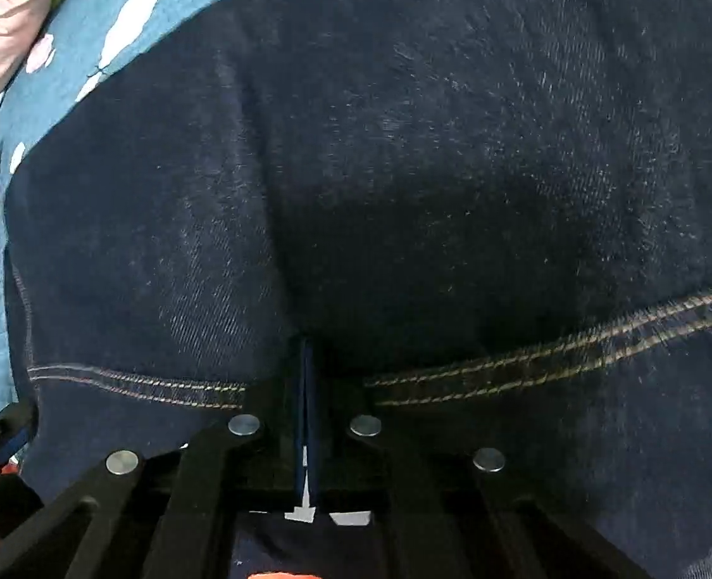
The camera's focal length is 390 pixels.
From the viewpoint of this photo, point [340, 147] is 0.12m away.
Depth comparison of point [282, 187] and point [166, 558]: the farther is point [282, 187].
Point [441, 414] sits 0.10m from the camera.
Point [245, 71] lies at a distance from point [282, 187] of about 0.06m.
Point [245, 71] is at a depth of 0.13m.
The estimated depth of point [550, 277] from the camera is 0.10m.
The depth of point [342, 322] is 0.12m.
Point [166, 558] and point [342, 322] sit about 0.08m from each other.
